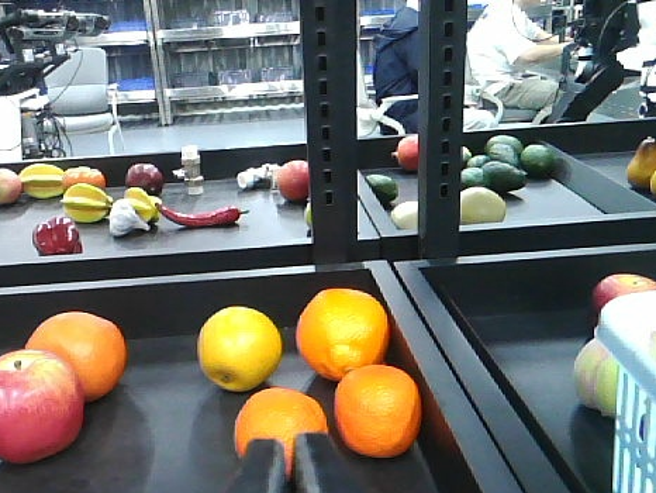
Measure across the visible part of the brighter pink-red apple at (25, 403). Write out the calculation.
Physical size ~ 9.6 cm
Edge pixels: (25, 350), (25, 462)
Size in the image = 462 - 350 = 112 px
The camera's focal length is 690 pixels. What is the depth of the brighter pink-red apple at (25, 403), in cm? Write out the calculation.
Depth = focal length * physical size / size in the image = 690 * 9.6 / 112 = 59.1 cm
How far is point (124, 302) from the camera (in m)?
0.816
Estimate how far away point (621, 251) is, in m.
0.812
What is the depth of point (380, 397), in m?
0.553
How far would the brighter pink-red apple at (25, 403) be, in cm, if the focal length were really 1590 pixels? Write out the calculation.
Depth = focal length * physical size / size in the image = 1590 * 9.6 / 112 = 136.3 cm
